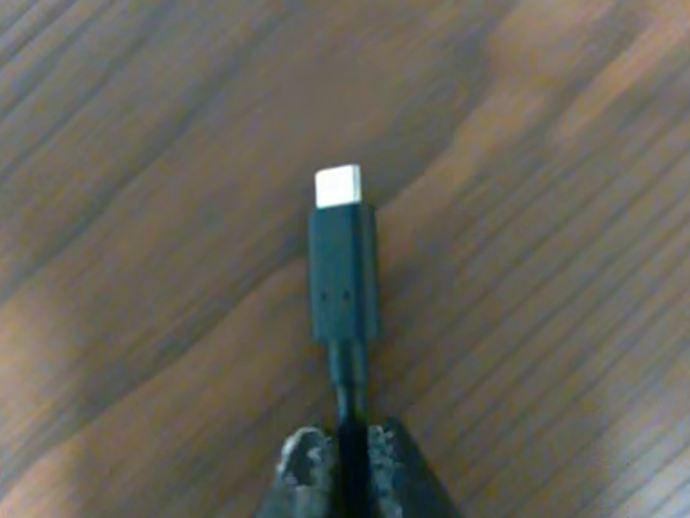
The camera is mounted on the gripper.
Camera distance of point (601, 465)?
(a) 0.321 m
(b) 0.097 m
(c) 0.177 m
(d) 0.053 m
b
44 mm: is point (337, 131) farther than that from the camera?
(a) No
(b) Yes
b
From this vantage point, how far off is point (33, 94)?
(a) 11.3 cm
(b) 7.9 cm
a
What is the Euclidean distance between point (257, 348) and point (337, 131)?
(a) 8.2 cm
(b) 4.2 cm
b
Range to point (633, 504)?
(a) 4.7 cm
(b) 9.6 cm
b
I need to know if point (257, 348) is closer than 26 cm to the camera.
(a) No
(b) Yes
b
